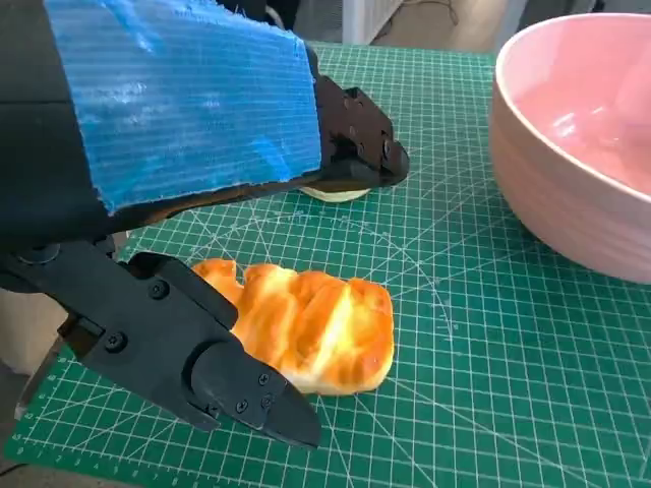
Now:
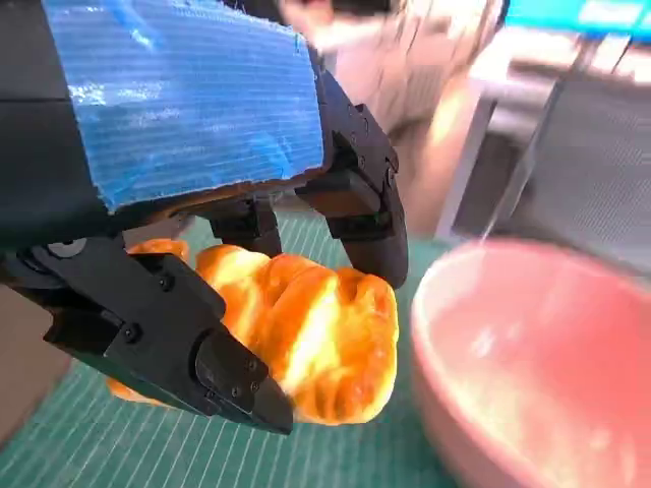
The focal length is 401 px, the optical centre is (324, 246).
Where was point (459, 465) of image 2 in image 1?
[555, 216]
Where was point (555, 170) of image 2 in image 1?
out of view
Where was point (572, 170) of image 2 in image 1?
out of view
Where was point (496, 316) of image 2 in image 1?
[580, 101]
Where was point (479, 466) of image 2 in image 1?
[581, 204]
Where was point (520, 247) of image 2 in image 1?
[613, 11]
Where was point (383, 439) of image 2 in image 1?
[468, 228]
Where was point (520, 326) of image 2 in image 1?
[606, 110]
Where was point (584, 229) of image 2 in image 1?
out of view
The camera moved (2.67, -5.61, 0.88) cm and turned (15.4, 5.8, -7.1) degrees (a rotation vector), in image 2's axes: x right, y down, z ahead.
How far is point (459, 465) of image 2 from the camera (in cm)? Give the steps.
In image 1: (555, 216)
Lens distortion: small
Without the rotation = (555, 216) rotated by (-15.4, -5.8, 7.1) degrees = (504, 349)
Shift in y = 349 - 465 = -116 px
Pixels from centre = 349 - 246 = 103 px
Depth = (focal length × move down - pixels from centre × move ahead) / shift = (401 × (-5.61) - 103 × 0.88) / (-116) = (-2249.61 - 90.64) / (-116) = -2340.25 / (-116) = 20.2 cm
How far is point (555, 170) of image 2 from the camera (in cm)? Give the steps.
In image 1: out of view, so can't triangulate
Estimated depth ≈ 92.6 cm
